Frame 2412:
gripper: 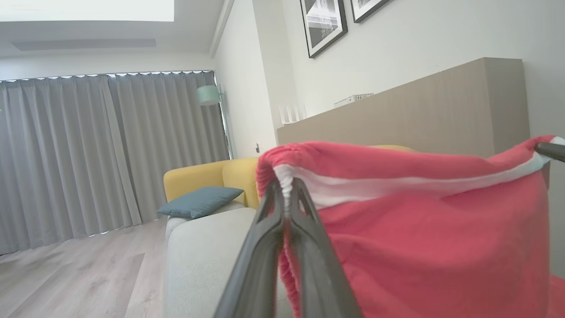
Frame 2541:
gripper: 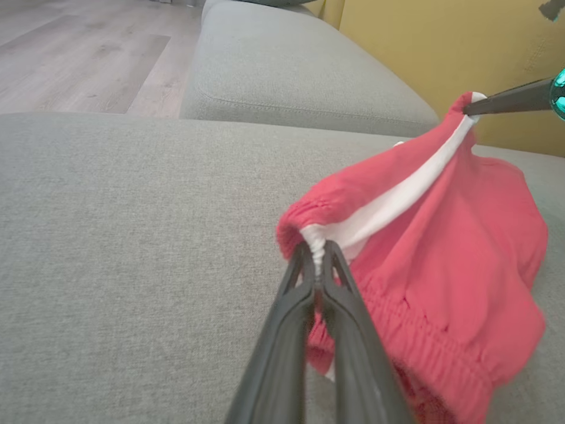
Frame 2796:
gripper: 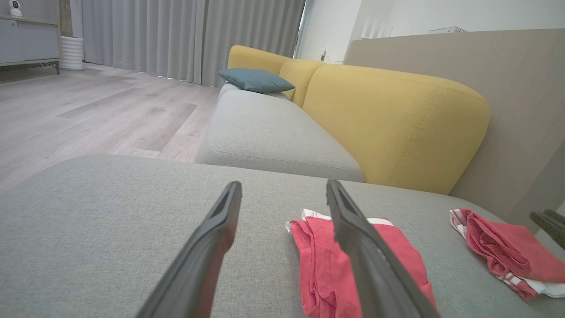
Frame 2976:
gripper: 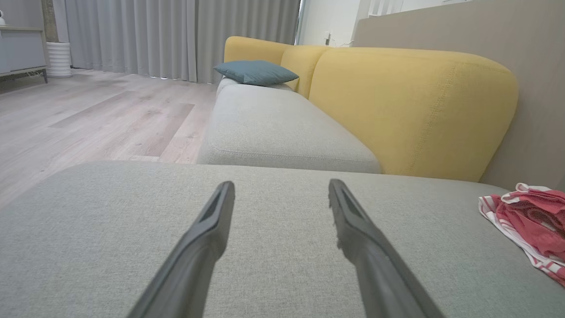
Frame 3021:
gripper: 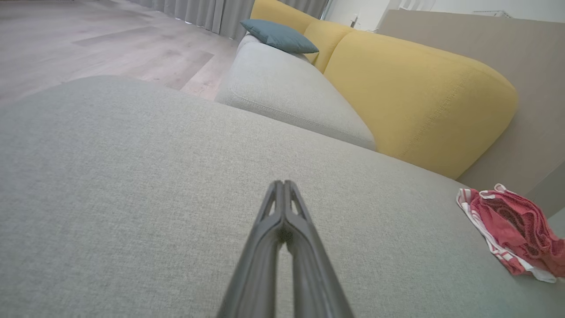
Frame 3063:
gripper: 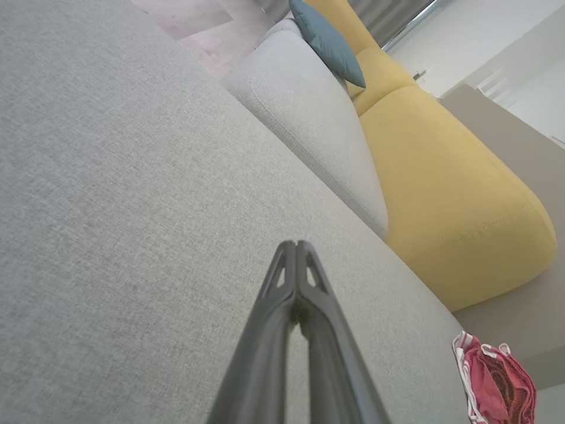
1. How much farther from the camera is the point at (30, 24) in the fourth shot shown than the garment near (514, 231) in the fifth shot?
196 centimeters
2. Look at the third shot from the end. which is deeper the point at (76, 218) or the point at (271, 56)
The point at (271, 56)
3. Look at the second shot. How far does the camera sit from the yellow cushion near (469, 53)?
~60 centimeters
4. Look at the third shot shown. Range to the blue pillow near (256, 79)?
~163 centimeters
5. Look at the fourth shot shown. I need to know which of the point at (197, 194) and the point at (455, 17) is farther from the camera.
The point at (455, 17)
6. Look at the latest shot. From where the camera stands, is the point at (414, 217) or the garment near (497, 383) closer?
The garment near (497, 383)
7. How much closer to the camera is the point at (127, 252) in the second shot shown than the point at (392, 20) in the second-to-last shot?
130 centimeters
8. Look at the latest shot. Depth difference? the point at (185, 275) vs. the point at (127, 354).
~4 centimeters
